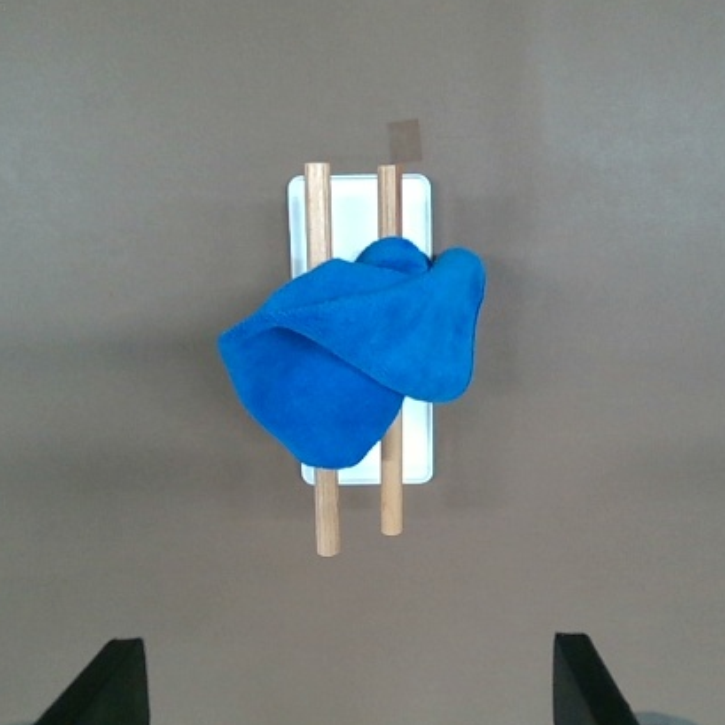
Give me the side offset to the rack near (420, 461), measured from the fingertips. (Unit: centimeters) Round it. 3 right
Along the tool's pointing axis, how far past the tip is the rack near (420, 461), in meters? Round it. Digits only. 0.39
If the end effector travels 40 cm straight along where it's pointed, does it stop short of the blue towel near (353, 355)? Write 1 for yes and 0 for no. 0
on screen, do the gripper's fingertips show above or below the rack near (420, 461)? below
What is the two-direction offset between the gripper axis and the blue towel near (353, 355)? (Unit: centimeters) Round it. 1 left, then 6 up
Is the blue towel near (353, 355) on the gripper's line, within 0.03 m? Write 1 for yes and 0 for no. 0
